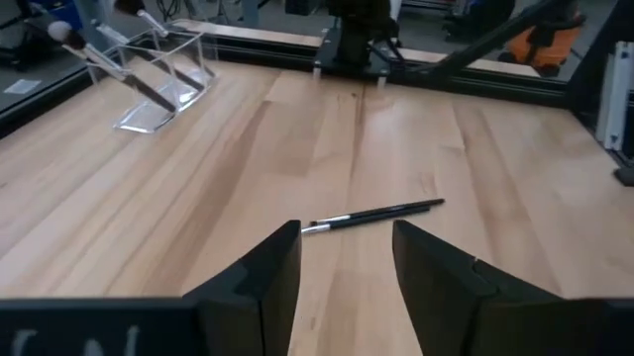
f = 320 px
Tell me how far it is between the point at 77,271 and the point at 498,255.
[1] 7 in
[2] 14 in
[3] 3 in
Answer: 2
The point at 498,255 closer than 6 in to the lens?
[1] Yes
[2] No
Answer: 2
What is the true 3D distance from the point at 539,224 to the point at 102,279?
[1] 30 in
[2] 59 in
[3] 8 in
[4] 15 in
Answer: 4
the point at 163,194 vs the point at 77,271, which is further away
[1] the point at 163,194
[2] the point at 77,271
Answer: 1
Judging by depth only, is the point at 539,224 nearer to the viewer than the point at 102,279?
[1] No
[2] Yes
Answer: 1
